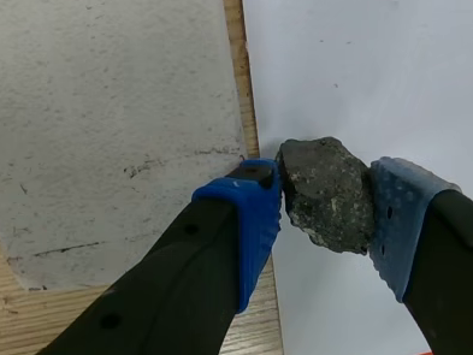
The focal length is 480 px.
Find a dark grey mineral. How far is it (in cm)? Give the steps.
Pixel: (327, 185)
Edges: (319, 139), (334, 250)
Span in pixels = sqrt((334 - 319)^2 + (250 - 139)^2) = 112 px
Physical span ≈ 3.0 cm
Depth = focal length * physical span / span in pixels = 480 * 3.0 / 112 = 12.9 cm
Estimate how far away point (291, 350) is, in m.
0.16
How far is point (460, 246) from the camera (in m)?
0.09
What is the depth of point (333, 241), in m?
0.13
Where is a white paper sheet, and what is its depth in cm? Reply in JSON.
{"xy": [463, 30], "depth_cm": 11.2}
